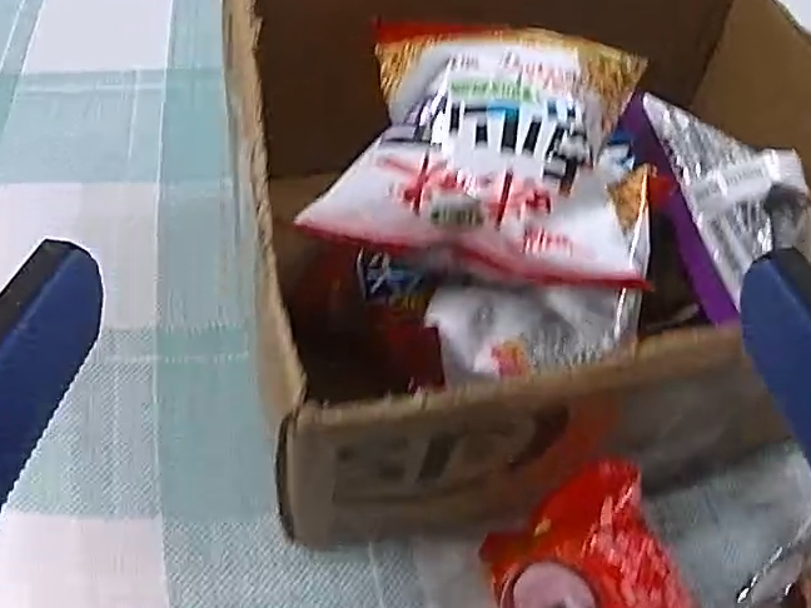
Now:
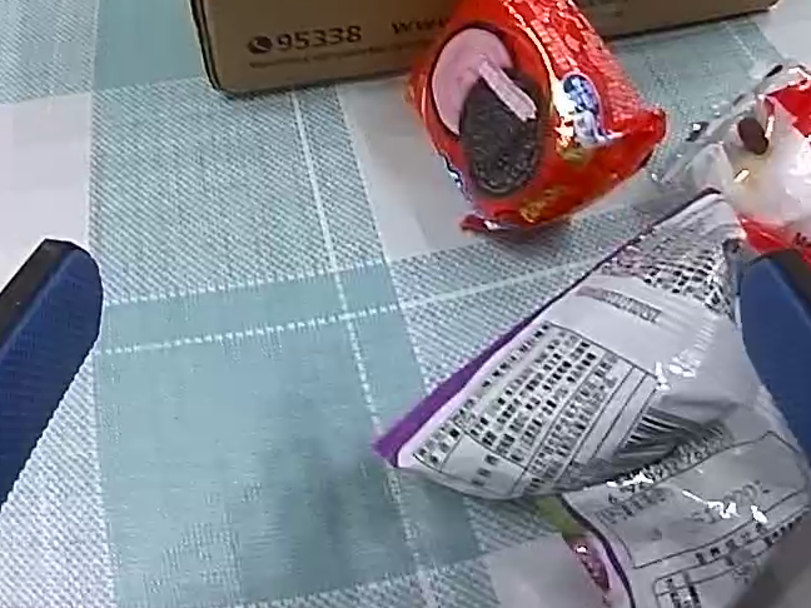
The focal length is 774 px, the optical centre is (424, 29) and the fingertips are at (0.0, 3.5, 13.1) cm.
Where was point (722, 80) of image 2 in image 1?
[775, 513]
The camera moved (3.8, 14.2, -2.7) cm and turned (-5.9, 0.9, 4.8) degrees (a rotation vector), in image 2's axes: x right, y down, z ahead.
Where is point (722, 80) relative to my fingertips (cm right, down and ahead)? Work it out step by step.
Match in image 1: (775, 513)
Lens distortion: too large to triangulate
Depth ≈ 27.1 cm
Right of the camera ≈ 11.0 cm
Down from the camera ≈ 1.9 cm
Offset = (right, down, depth) − fingertips = (11.0, 1.9, 27.1) − (0.0, 3.5, 13.1) = (11.0, -1.6, 14.0) cm
Between the fingers? no
